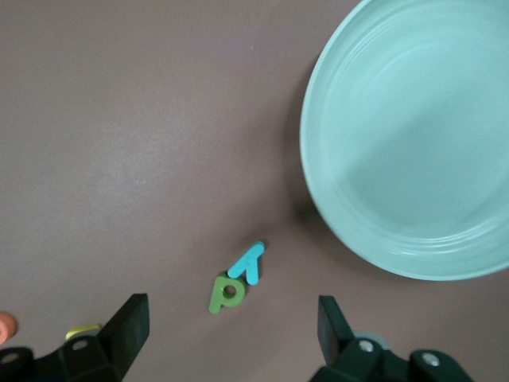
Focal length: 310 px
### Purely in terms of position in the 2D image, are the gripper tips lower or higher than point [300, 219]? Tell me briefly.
In the 2D image, the gripper tips appear lower than point [300, 219].

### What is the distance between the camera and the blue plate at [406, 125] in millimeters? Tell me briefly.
209 mm from the camera.

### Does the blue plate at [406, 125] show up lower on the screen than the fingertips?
No.

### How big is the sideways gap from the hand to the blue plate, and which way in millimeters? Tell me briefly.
113 mm right.

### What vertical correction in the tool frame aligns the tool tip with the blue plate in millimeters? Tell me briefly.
You need 99 mm up.

